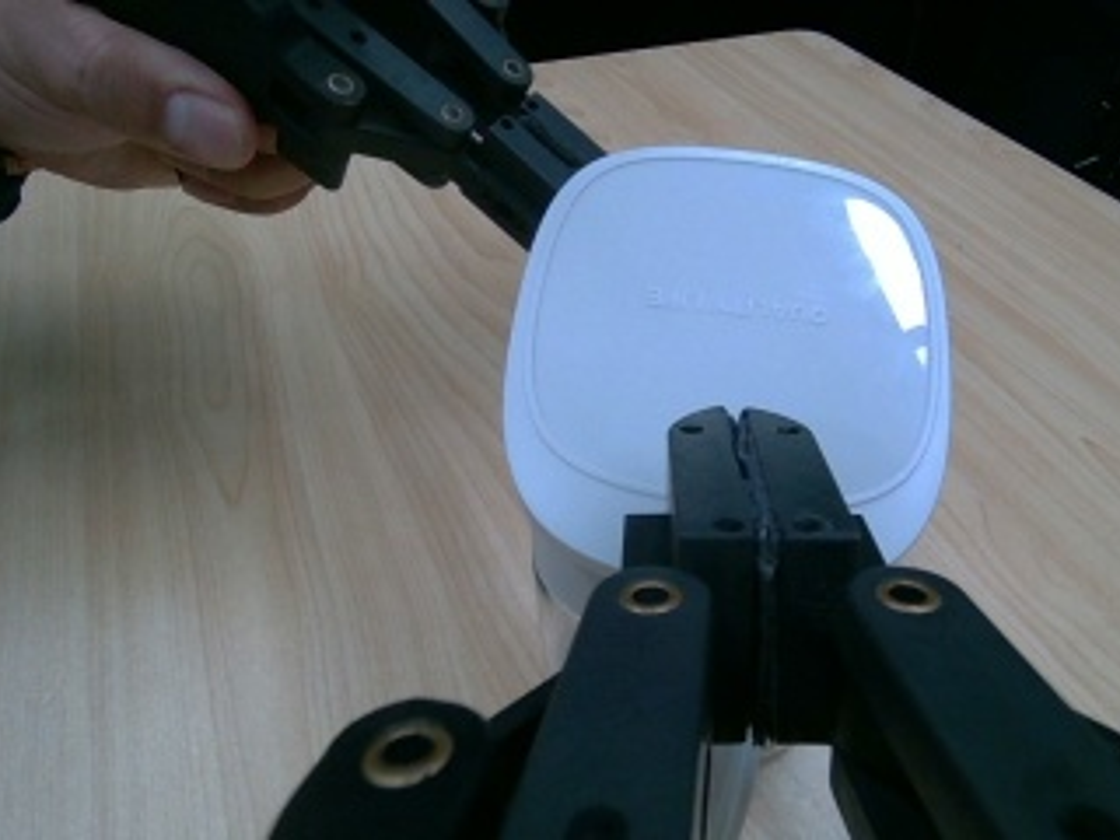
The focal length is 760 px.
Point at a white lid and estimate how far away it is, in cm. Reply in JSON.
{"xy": [729, 285], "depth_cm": 12.9}
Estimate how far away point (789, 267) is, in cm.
13.0
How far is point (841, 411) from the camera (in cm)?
11.9
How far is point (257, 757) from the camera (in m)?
0.195
